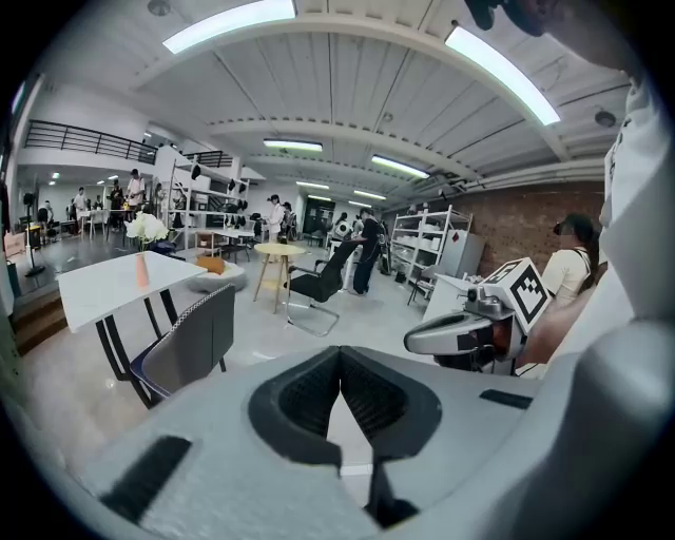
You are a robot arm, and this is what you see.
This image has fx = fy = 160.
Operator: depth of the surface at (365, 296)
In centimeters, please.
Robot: 275.5 centimeters.
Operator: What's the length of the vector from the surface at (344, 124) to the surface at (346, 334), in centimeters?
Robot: 329.9 centimeters.
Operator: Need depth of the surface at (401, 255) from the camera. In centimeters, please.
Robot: 439.7 centimeters.
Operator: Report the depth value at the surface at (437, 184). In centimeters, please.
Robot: 308.7 centimeters.
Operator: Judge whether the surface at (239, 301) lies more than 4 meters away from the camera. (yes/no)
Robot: No.
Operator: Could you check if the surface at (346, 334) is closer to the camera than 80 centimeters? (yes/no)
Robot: No.
